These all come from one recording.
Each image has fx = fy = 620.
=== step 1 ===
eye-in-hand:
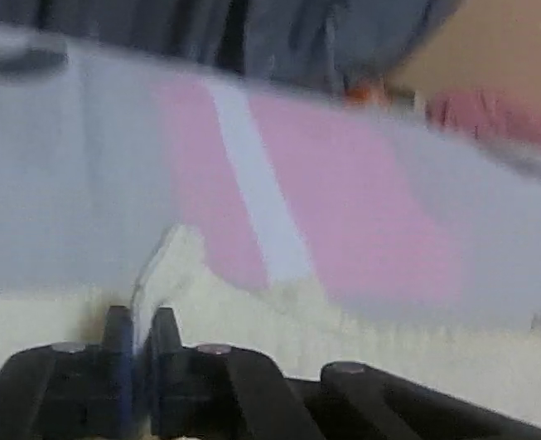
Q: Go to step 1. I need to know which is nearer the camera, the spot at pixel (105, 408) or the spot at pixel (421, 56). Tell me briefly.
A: The spot at pixel (105, 408), by the look of it.
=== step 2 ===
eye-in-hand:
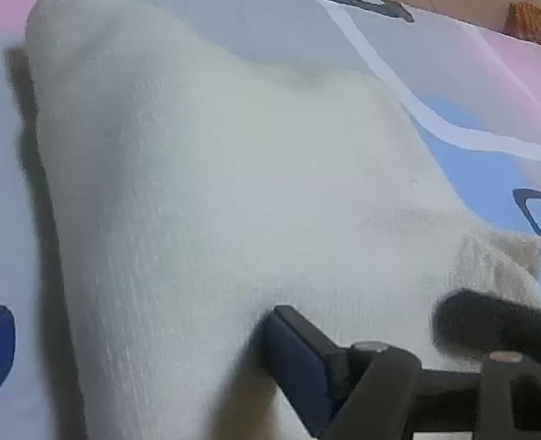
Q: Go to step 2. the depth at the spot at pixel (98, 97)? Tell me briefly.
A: About 7.5 inches from the camera.
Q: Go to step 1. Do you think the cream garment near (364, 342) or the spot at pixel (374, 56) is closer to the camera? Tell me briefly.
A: That would be the cream garment near (364, 342).
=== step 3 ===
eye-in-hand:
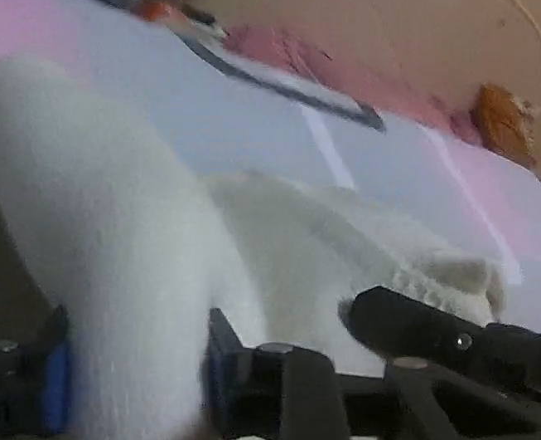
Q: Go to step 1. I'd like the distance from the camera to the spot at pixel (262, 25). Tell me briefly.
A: Depth: 46.1 inches.
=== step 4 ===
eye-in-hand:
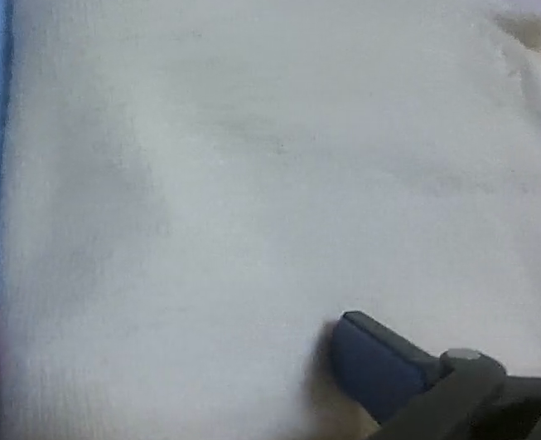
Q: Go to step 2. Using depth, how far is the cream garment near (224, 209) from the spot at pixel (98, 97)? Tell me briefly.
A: I get 2.3 inches.
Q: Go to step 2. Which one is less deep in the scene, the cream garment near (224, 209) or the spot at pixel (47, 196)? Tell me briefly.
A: The cream garment near (224, 209).
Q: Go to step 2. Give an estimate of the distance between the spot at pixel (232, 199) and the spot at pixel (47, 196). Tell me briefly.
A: Around 2.8 inches.
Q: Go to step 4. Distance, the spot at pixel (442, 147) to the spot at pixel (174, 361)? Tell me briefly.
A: 3.8 inches
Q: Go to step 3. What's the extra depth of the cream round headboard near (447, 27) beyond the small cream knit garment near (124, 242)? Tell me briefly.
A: Close to 61.8 inches.
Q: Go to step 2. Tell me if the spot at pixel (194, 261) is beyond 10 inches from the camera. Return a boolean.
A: False
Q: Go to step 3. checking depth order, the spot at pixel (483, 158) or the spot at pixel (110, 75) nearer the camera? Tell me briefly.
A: It looks like the spot at pixel (110, 75) is nearer.
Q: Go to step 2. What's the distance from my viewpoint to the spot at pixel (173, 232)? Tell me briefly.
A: I'd estimate 6.3 inches.
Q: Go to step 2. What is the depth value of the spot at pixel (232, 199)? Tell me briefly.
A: About 7.0 inches from the camera.
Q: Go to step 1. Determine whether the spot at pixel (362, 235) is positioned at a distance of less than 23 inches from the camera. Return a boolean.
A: True
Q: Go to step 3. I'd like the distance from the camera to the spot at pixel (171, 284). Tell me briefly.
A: 5.6 inches, roughly.
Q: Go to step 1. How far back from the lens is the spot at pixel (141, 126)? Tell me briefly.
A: It's about 12.6 inches away.
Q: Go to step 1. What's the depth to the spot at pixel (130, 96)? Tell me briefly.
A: 13.4 inches from the camera.
